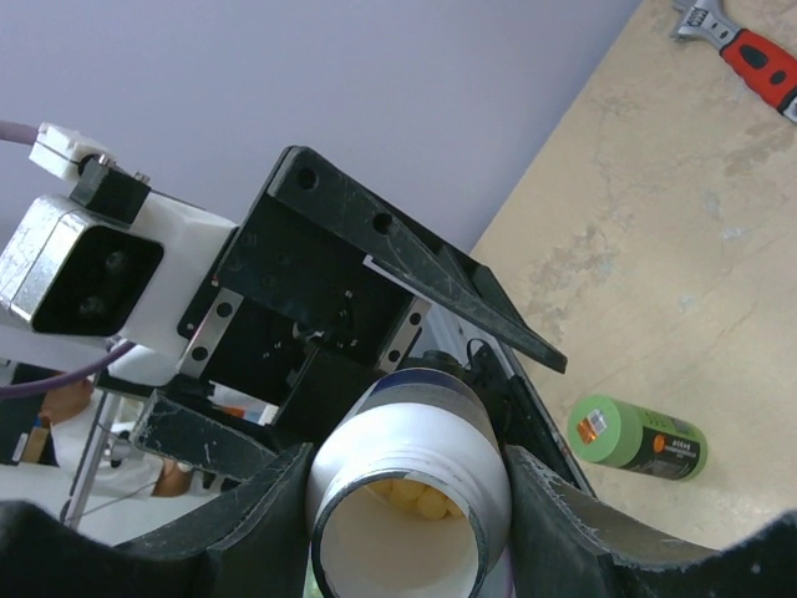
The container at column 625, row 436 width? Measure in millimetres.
Around 45 millimetres
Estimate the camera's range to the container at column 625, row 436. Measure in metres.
Around 0.379 metres
